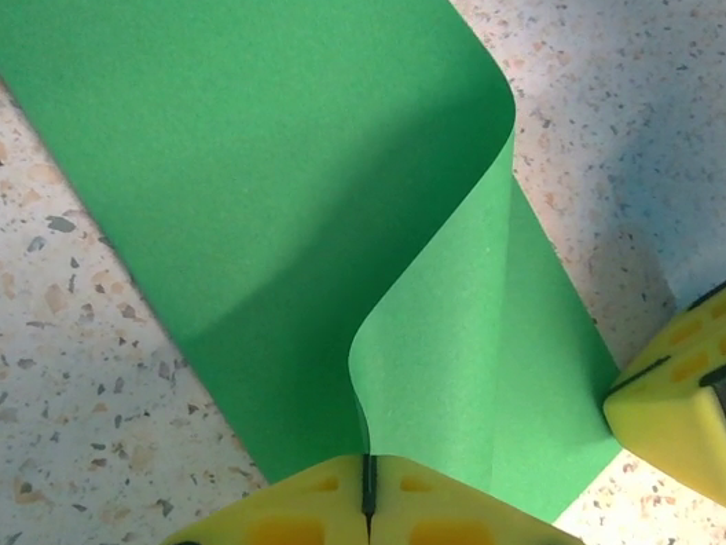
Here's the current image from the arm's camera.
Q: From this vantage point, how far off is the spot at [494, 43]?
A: 15.3 cm.
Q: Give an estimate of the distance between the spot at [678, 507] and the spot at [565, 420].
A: 5.2 cm.
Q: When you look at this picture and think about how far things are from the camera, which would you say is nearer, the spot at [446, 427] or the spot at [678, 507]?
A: The spot at [446, 427].
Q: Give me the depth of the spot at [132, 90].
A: 11.5 cm.
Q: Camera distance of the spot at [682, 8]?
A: 18.6 cm.
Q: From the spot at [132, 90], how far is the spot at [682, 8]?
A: 18.2 cm.
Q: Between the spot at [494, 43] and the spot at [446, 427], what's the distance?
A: 10.7 cm.
